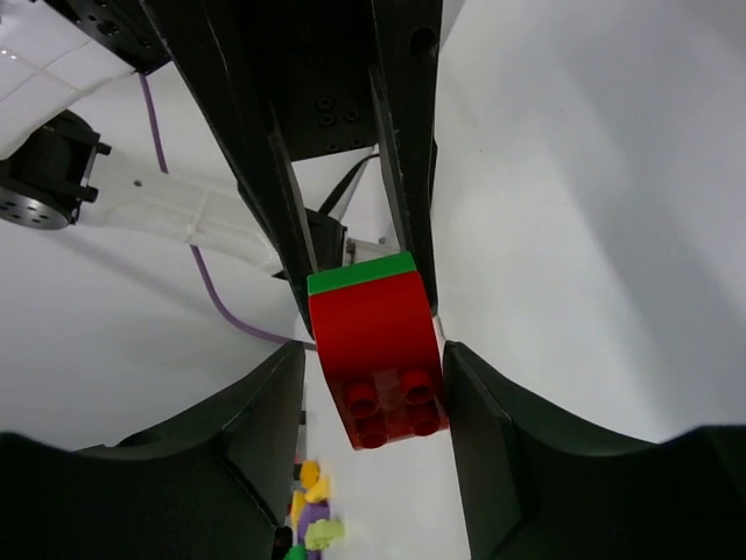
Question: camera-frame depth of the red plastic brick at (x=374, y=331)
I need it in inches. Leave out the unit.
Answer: 4.8

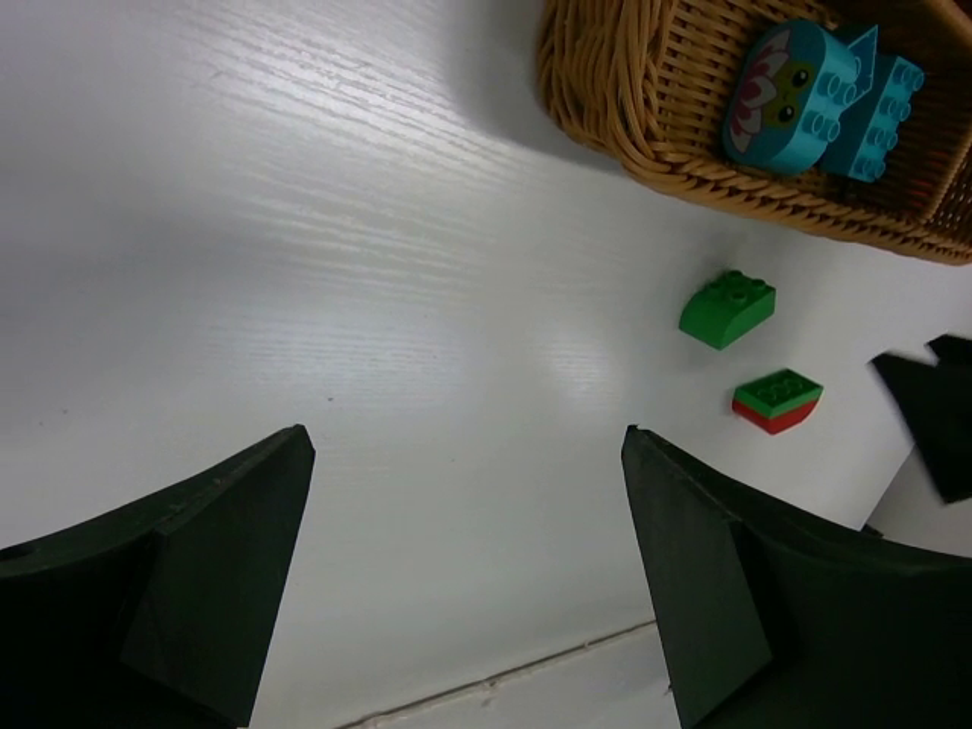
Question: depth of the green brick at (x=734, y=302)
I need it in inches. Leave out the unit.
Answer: 13.4

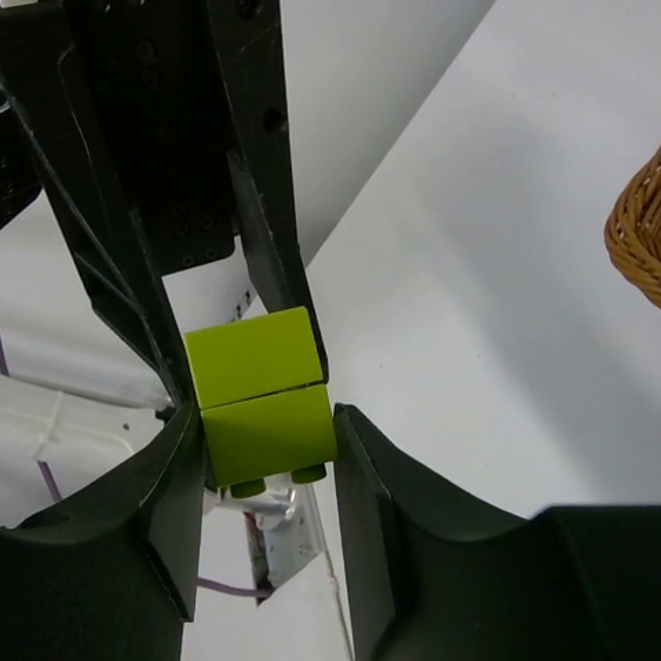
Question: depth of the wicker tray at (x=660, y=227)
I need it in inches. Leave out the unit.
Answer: 11.2

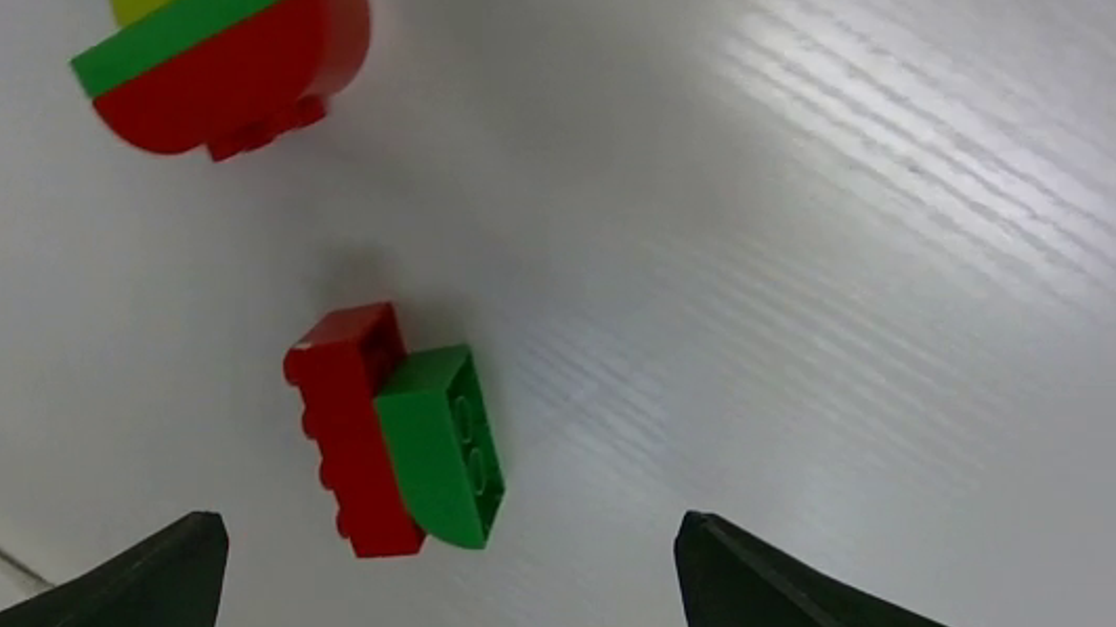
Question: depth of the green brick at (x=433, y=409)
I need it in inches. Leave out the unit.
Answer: 8.1

